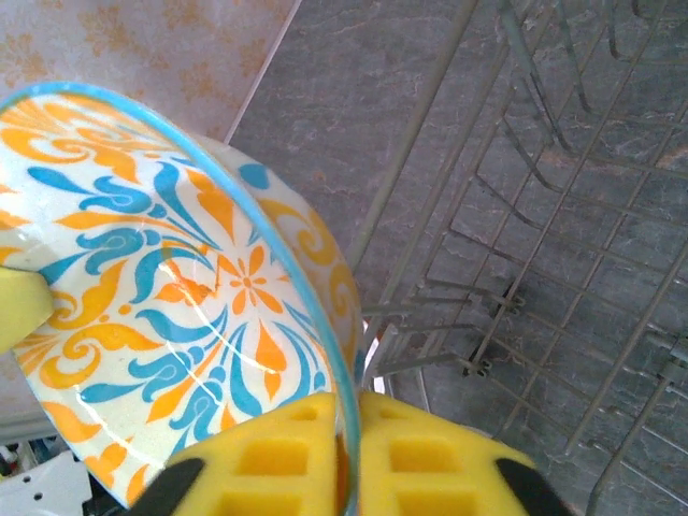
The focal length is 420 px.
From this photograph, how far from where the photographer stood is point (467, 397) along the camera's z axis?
1.142 ft

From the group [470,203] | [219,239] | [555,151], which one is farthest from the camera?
[470,203]

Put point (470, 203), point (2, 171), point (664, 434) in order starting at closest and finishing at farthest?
1. point (2, 171)
2. point (664, 434)
3. point (470, 203)

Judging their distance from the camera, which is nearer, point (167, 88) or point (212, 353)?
point (212, 353)

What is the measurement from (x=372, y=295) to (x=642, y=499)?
25.0 cm

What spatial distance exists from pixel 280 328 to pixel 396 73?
37.1cm

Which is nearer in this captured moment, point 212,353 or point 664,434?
point 212,353

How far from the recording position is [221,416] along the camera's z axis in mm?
139

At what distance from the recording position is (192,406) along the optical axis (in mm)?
141

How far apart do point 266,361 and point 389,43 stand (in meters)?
0.40

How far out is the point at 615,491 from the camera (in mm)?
284

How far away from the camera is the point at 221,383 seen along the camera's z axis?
0.14 meters

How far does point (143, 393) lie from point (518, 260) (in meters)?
0.29

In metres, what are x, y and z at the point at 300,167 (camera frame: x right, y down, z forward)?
(-0.056, -0.102, 0.490)

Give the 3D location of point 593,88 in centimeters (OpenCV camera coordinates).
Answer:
(19.2, -13.0, 32.5)

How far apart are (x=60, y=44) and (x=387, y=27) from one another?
356 mm

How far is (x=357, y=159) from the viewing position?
0.45 meters

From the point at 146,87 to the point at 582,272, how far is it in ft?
1.77

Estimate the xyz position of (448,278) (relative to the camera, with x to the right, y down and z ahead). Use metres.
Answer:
(0.089, 0.022, 0.371)

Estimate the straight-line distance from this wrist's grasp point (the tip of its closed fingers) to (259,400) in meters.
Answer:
0.05

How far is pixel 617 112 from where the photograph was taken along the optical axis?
31.5 centimetres

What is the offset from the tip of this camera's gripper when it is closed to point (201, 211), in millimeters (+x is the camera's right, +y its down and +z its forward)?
(-45, -48, 34)

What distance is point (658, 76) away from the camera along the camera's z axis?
302 millimetres

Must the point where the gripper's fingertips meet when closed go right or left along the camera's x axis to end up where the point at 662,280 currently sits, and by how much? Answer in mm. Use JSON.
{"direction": "right", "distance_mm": 199}

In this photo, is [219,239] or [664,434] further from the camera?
[664,434]

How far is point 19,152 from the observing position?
0.10 meters

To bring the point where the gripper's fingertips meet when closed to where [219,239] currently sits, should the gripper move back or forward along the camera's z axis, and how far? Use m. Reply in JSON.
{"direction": "forward", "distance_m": 0.039}
